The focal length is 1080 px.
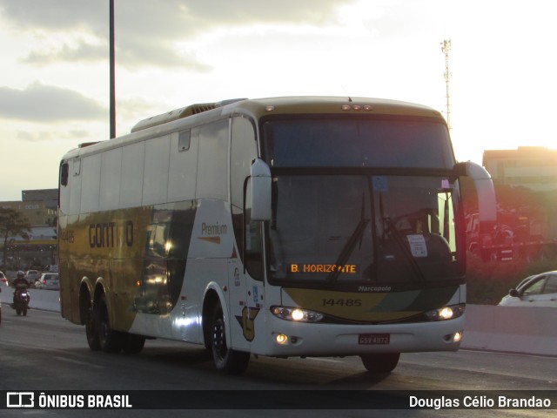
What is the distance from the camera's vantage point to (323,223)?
12.6 m

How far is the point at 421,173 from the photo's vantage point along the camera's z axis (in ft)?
42.9

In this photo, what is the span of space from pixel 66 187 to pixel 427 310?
1143 centimetres

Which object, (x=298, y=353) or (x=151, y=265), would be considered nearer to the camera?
(x=298, y=353)

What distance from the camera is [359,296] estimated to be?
41.1ft

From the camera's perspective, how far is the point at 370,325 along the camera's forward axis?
1256cm

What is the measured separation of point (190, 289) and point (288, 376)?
6.97ft

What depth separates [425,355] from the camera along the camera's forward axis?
1864 centimetres

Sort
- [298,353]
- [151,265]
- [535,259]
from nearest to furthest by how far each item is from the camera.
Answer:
[298,353] < [151,265] < [535,259]

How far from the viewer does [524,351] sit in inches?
763

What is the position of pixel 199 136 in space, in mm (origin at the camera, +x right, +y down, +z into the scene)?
(-1129, -1042, 15414)

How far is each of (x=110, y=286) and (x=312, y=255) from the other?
7.56 m

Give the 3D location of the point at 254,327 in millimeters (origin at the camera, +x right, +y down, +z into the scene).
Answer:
(-290, 1441, 13039)

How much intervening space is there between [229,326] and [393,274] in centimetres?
244

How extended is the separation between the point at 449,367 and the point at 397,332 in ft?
11.7

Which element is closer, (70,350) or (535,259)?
(70,350)

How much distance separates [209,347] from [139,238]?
3.43 meters

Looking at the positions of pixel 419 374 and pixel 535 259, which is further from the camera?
pixel 535 259

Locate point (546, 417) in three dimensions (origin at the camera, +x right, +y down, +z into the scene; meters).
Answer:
(2.52, 1.96, 10.09)

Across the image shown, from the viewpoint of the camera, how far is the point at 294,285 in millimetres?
12516

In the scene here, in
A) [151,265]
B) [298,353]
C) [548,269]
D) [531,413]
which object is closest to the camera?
[531,413]

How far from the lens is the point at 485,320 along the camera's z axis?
20750mm

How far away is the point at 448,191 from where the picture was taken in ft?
43.4
